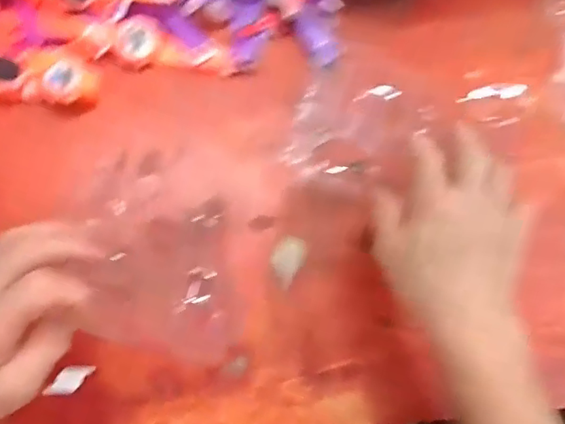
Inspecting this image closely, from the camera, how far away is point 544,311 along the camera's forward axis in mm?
451

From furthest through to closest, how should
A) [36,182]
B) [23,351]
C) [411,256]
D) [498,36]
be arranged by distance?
[498,36], [36,182], [411,256], [23,351]

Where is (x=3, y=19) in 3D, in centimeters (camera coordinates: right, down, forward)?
(-24.1, -16.7, 42.1)

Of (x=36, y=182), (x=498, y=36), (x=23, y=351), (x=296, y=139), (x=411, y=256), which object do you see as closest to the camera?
(x=23, y=351)

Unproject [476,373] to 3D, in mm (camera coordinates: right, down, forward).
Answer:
(110, 97, 334)

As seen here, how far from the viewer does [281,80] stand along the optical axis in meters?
0.458

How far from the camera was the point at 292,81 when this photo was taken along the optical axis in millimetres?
458

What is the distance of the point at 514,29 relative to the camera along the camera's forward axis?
520mm

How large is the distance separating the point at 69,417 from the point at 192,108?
0.265 metres

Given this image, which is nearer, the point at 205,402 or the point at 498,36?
the point at 205,402

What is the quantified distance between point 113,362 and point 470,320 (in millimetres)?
240

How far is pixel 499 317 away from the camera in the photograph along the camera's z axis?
348 millimetres

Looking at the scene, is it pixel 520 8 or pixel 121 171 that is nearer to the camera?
pixel 121 171

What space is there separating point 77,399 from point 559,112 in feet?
1.520

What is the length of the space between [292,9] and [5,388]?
391 millimetres

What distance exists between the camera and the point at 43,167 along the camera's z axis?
1.322 ft

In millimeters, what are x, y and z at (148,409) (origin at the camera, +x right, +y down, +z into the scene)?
(-98, 146, 362)

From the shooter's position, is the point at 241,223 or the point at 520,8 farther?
the point at 520,8

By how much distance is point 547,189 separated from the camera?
0.487 m

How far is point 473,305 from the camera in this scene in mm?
343

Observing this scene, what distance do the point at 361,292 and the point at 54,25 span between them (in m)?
0.344

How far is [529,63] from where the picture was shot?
20.12 inches

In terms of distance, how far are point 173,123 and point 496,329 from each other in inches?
10.84
